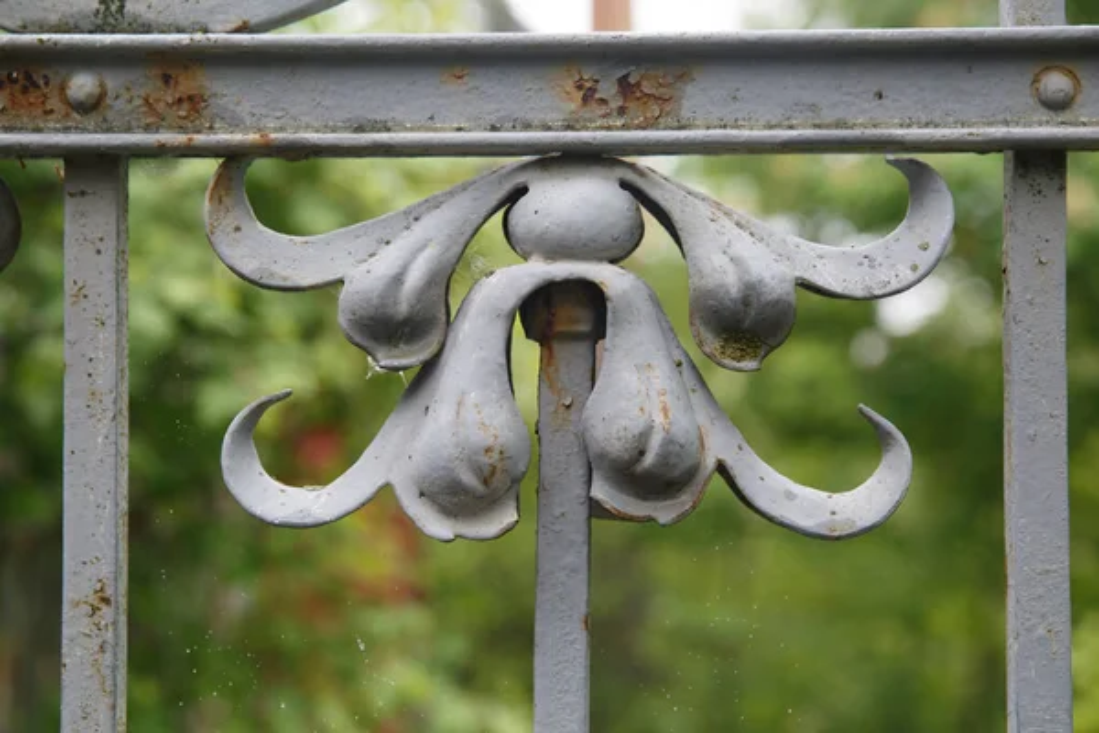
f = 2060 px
The true length of the iris-shaped ornament at x=636, y=365, not its pixel size, is 17 cm.
The actual distance between the iris-shaped ornament at x=636, y=365 and the curled petal at x=783, y=262 is close to 4 cm.
The curled petal at x=783, y=262 has a depth from the camera of 50 cm.
